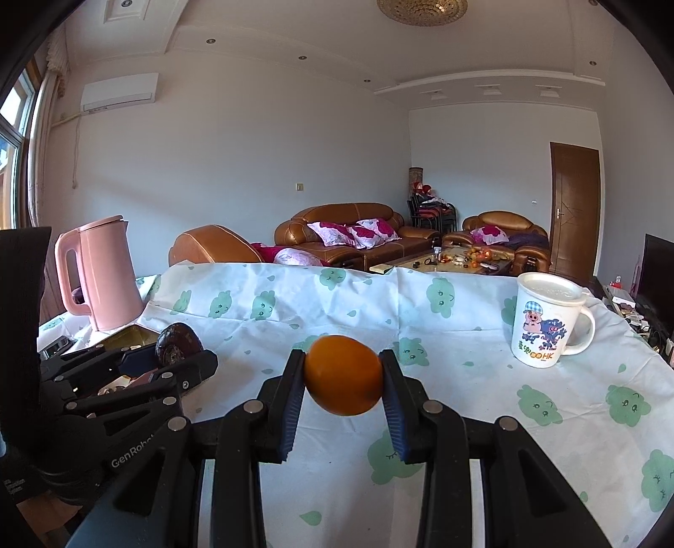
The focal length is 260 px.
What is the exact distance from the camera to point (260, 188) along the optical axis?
100.15 inches

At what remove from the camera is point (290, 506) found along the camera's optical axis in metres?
0.126

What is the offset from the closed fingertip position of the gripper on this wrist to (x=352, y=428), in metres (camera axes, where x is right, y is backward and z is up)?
(0.009, -0.068, -0.080)

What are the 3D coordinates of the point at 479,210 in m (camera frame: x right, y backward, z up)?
(2.266, -3.636, 1.309)

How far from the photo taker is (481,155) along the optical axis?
3.341 m

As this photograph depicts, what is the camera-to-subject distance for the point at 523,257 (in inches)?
99.69

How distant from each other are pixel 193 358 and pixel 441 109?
5042mm

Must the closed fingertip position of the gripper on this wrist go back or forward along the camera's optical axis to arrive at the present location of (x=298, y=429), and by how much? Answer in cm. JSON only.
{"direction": "forward", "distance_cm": 6.8}

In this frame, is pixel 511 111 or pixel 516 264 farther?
pixel 511 111

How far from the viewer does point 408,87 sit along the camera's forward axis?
296.0 centimetres

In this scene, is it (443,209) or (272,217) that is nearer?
(272,217)

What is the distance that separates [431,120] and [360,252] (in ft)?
10.719

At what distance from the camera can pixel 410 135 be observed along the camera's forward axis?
4.077m

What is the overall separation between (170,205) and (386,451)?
255.5 centimetres

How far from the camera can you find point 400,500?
12.5 cm

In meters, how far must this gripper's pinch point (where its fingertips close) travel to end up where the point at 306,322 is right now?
0.263

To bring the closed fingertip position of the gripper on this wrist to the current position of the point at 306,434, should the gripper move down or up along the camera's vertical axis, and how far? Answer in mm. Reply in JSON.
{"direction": "down", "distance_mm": 84}

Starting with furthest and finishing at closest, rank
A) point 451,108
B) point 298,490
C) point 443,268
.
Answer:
point 451,108 > point 443,268 > point 298,490

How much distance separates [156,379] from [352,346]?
10.6 cm

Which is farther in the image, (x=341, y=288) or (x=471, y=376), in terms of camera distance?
(x=341, y=288)

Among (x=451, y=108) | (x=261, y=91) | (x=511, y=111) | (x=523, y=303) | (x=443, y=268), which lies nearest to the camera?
(x=523, y=303)

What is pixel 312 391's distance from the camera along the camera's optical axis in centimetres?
10.5

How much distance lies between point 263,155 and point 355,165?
1.424 metres

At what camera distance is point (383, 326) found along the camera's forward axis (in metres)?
0.365

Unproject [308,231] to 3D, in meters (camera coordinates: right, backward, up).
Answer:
(-0.330, -2.615, 0.612)

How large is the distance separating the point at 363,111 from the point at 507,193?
2.567 metres

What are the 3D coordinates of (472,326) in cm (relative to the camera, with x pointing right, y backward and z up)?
(18.9, -33.6, -5.1)
